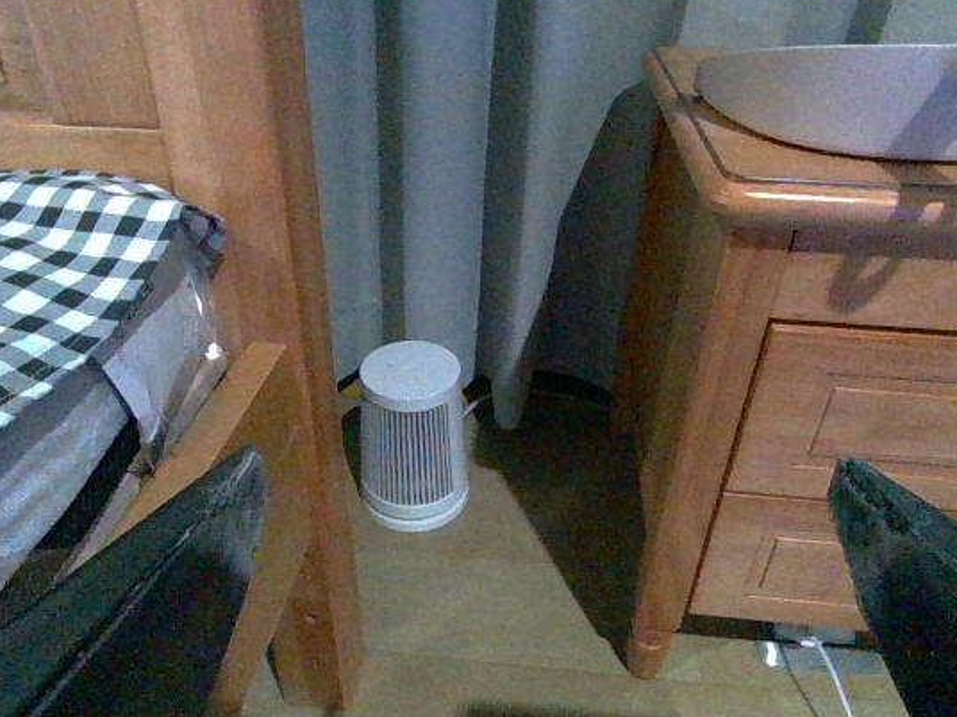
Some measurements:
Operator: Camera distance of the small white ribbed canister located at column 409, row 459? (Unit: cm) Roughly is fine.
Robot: 82cm
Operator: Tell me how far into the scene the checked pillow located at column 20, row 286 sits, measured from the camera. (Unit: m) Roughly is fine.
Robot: 0.29m
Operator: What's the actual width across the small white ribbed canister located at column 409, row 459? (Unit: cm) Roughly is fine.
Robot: 12cm
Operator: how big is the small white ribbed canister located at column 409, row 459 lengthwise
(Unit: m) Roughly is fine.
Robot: 0.22m
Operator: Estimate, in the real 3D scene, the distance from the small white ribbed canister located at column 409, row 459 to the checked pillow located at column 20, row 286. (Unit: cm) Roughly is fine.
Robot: 56cm
